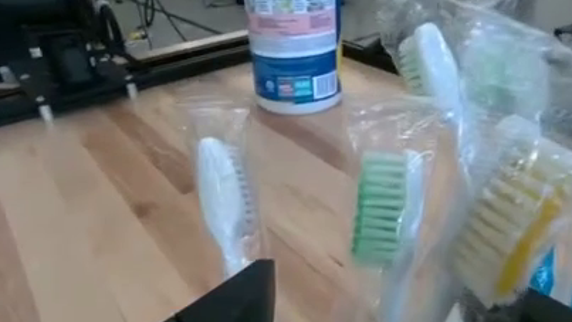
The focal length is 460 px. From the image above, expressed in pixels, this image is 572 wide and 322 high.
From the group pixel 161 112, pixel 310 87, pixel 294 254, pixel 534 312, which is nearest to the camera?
pixel 534 312

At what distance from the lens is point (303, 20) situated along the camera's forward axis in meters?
0.50

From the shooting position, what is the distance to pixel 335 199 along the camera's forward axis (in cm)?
39.3

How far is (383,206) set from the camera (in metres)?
0.11

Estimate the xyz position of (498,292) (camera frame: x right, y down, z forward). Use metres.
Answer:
(0.039, 0.024, 0.080)

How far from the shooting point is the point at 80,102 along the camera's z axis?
24.29 inches

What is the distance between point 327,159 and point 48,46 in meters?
0.39

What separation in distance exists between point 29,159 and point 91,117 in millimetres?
108

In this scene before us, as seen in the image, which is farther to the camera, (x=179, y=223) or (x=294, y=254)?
(x=179, y=223)

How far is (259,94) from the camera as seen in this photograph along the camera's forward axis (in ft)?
1.85

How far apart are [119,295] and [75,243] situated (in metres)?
0.08

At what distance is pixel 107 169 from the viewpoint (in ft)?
1.55

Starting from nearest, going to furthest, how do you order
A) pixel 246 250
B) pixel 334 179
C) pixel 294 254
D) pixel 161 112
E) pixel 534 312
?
pixel 534 312 < pixel 246 250 < pixel 294 254 < pixel 334 179 < pixel 161 112

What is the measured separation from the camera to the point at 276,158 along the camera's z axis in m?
0.46

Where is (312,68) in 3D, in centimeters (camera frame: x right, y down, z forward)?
(3.1, -10.2, 52.3)

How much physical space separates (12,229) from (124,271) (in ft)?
0.41

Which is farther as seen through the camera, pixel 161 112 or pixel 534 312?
pixel 161 112

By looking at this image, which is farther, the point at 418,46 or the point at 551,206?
the point at 418,46

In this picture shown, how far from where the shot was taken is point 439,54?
14.1 centimetres

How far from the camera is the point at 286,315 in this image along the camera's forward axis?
28.5cm

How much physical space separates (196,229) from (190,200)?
0.04 meters

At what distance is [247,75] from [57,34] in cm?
24.1

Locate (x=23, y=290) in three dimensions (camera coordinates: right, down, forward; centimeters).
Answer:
(-18.1, 9.0, 32.7)
